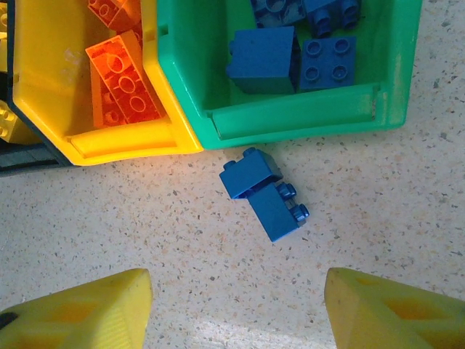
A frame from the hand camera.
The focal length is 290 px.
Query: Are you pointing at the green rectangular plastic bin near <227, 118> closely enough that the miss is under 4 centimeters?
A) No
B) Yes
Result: B)
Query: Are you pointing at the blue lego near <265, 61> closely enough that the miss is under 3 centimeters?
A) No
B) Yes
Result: A)
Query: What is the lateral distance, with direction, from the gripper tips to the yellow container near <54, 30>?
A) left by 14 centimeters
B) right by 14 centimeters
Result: A)
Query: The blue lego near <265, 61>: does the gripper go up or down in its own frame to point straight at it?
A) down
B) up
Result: B)
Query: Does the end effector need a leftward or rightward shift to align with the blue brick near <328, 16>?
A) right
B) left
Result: A)
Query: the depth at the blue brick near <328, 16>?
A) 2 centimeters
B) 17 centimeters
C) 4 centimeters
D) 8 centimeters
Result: B)
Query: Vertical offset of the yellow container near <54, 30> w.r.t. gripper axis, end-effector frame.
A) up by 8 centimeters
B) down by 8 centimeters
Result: A)
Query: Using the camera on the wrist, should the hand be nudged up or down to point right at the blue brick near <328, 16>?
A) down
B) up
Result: B)
